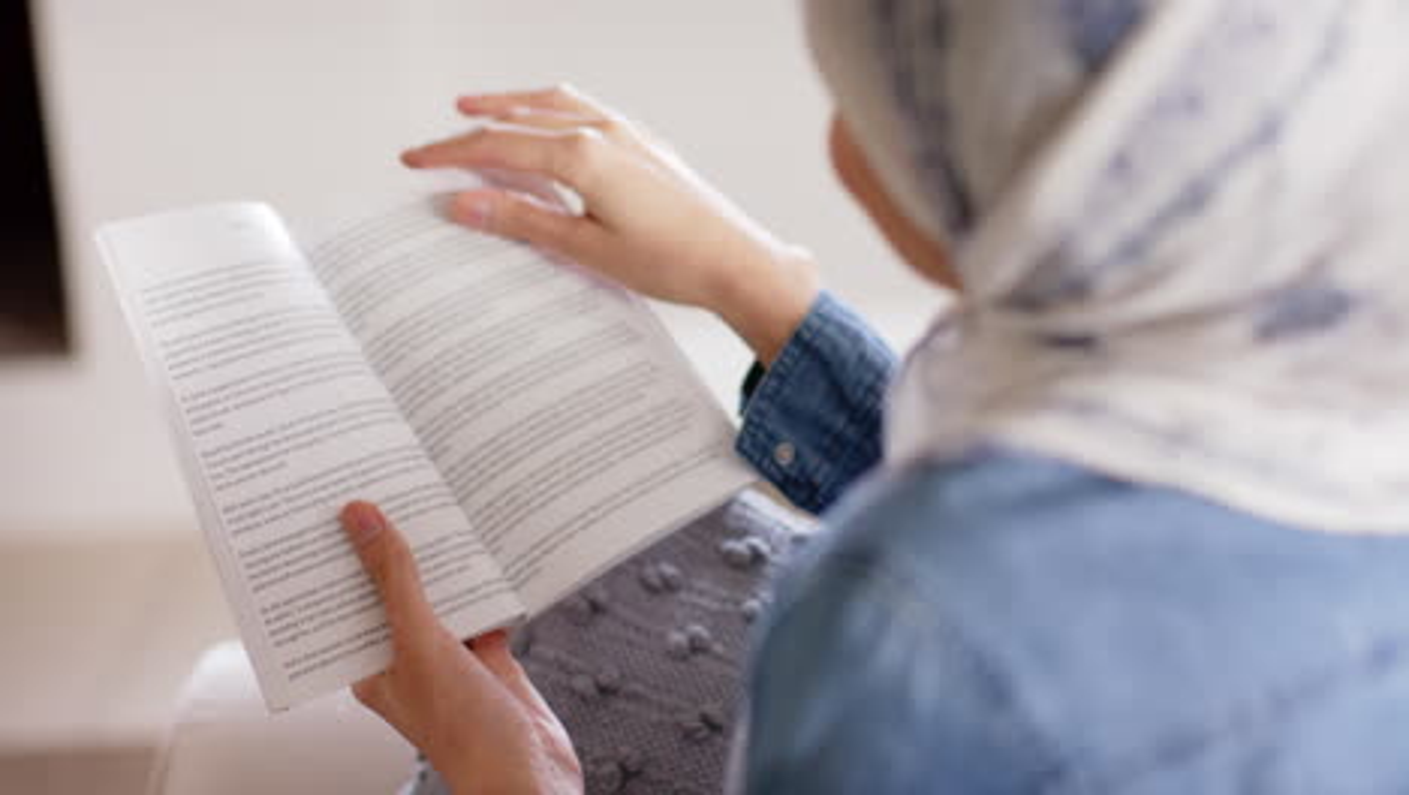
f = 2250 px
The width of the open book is 240 mm.
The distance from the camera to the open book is 907 mm.
